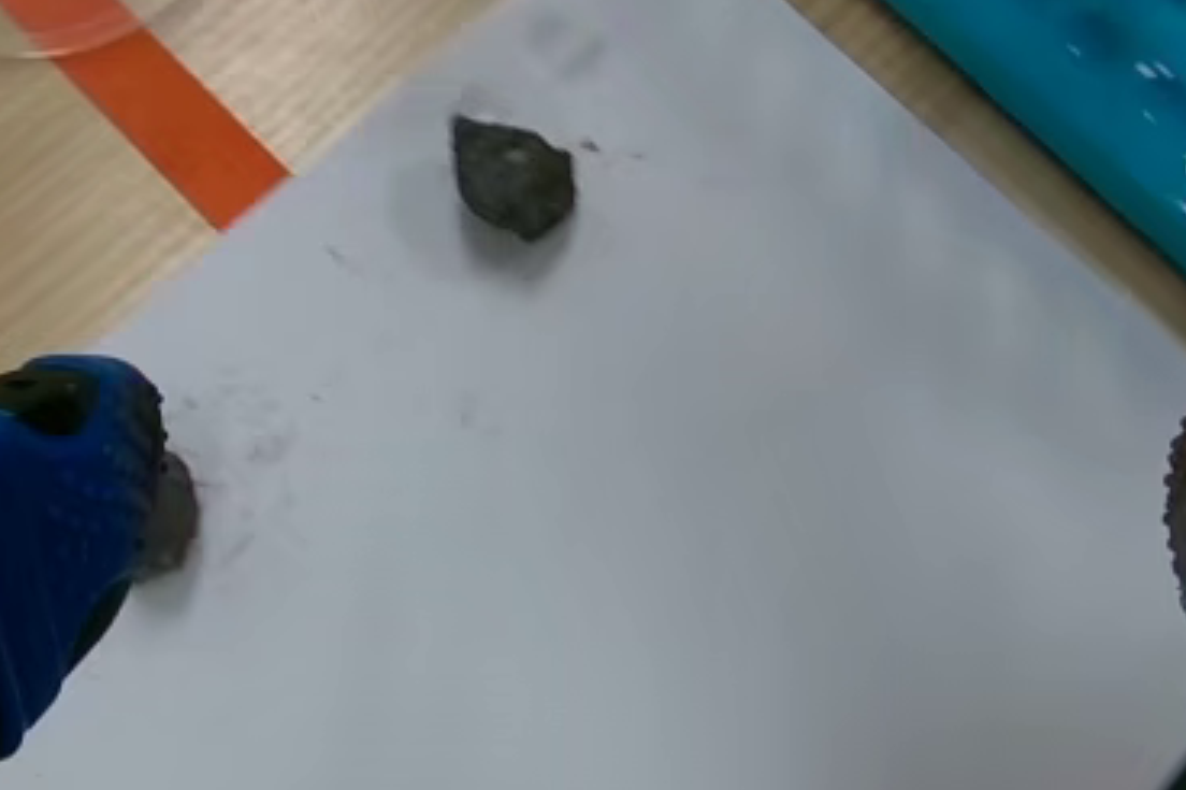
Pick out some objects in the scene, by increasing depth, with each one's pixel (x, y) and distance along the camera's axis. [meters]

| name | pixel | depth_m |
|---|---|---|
| dark gray rock | [172, 530] | 0.238 |
| dark gray rock | [510, 178] | 0.251 |

